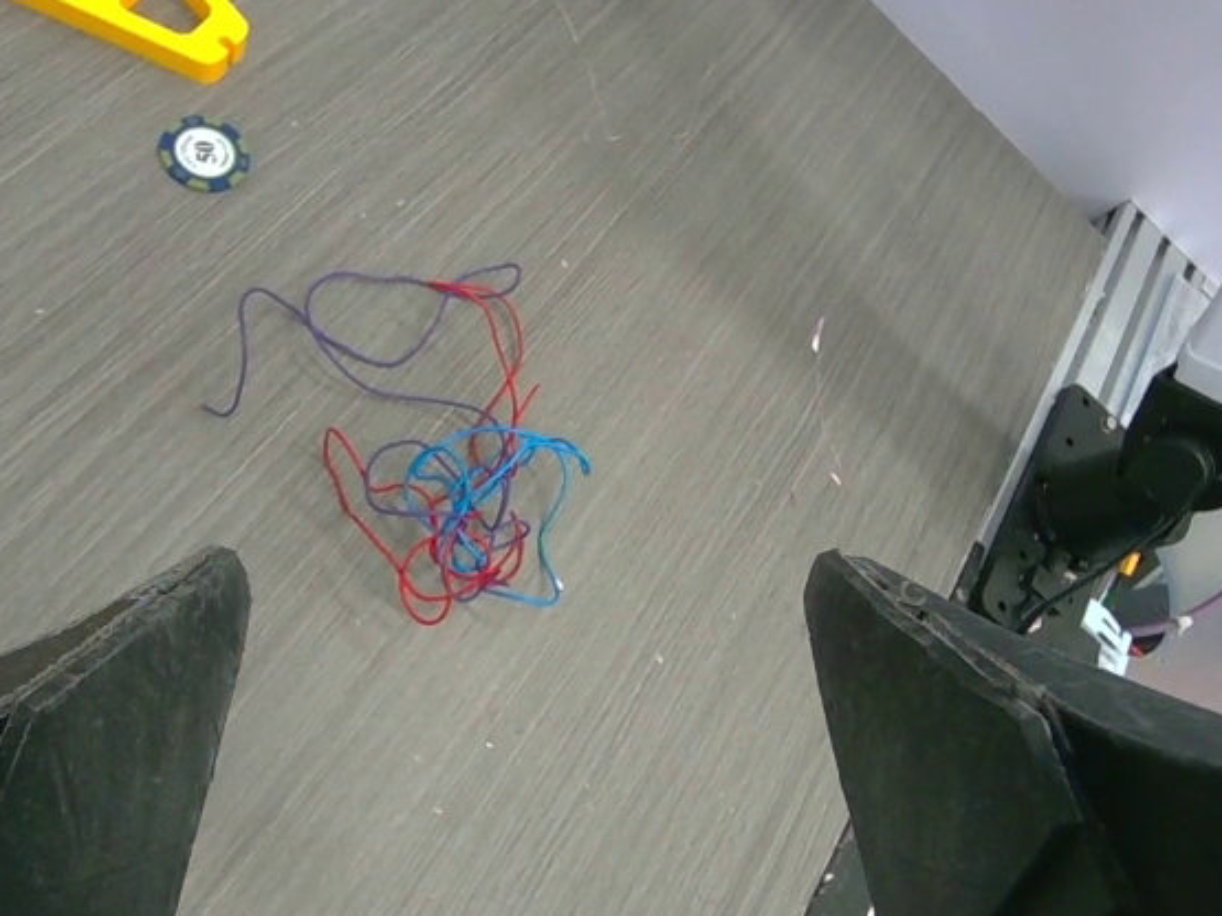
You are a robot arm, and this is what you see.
**Question:** I'm curious how wide the blue chip is. [millimetres] Leave out the unit.
**Answer:** 39

